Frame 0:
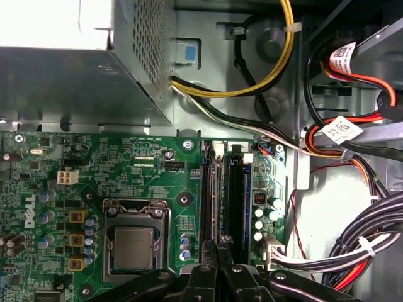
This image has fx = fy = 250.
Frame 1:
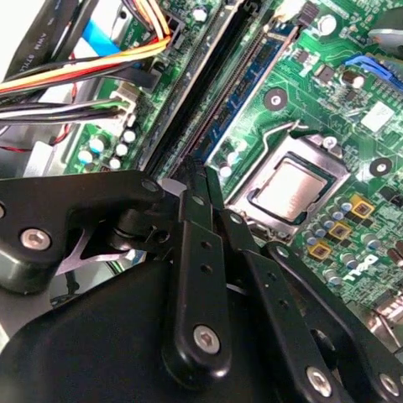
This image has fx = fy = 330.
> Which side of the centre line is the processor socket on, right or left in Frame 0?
left
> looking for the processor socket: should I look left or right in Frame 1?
right
